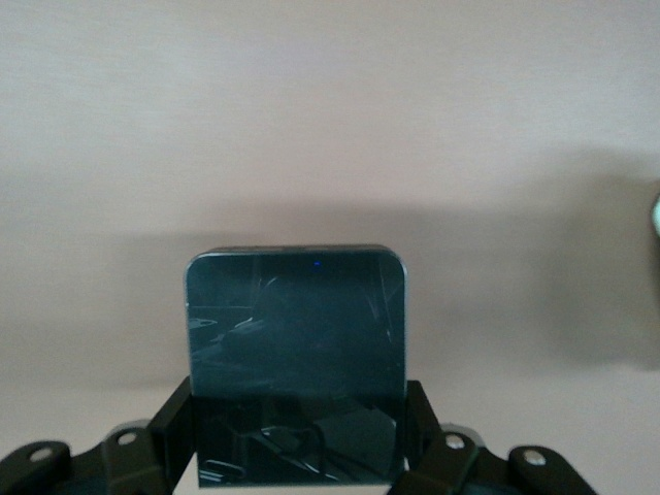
Query: Give me the direct distance from the phone at 298,357 to the surface at 329,467.
Result: ~4.0 cm
Query: Depth to the surface at 409,407, please.
Result: ~13.1 cm
Query: Work out how far the phone at 298,357 is from the camera's viewpoint.
Result: ~13.3 cm
Query: From where this photo was taken, how far away is the surface at 606,221?
Result: ~23.6 cm
